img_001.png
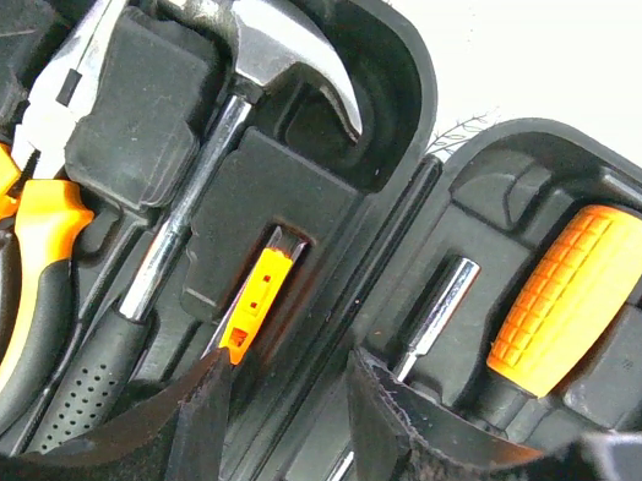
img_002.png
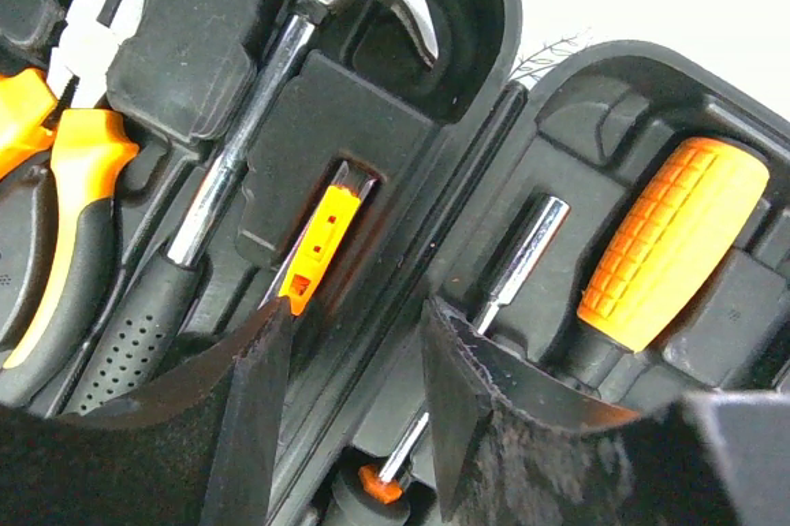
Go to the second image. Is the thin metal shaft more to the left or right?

right

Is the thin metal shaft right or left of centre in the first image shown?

right

